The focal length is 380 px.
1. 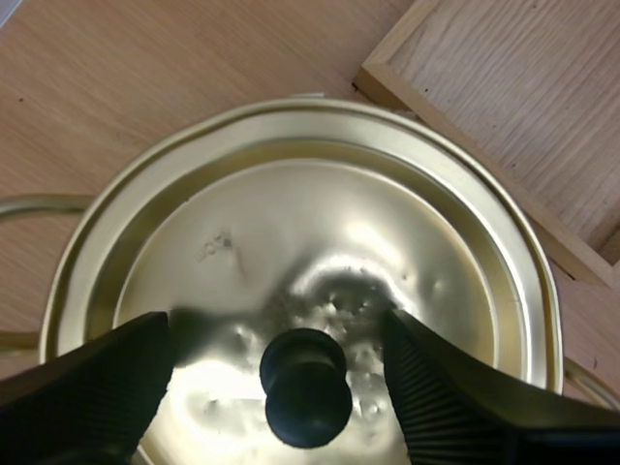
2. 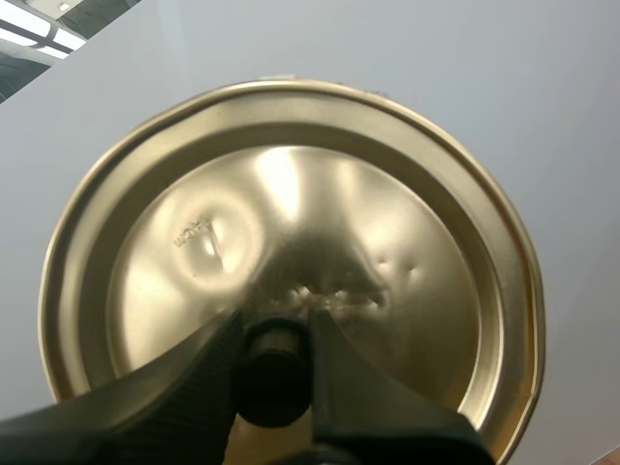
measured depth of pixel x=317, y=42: 339 millimeters
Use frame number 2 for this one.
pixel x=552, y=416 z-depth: 507 millimeters
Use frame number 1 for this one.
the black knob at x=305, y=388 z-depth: 96 millimeters
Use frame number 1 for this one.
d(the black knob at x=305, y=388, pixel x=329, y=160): 70 millimeters
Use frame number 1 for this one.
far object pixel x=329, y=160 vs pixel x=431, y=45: Pixel x=431, y=45
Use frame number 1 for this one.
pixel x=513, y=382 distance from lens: 70 millimeters
